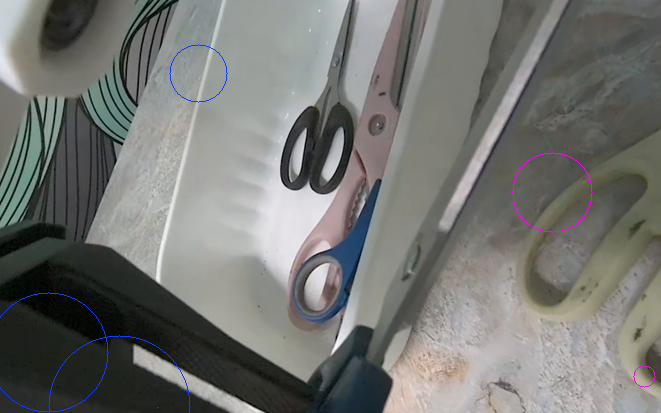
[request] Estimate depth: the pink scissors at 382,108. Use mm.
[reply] 259
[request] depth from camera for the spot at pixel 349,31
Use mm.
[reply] 303
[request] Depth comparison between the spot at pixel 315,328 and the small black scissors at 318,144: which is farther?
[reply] small black scissors at 318,144
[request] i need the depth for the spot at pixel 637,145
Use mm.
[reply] 186
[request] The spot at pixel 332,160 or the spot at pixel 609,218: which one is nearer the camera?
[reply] spot at pixel 609,218
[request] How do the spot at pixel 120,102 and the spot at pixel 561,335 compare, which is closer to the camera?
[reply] spot at pixel 561,335
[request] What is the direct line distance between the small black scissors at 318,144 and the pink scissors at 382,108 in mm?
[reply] 56
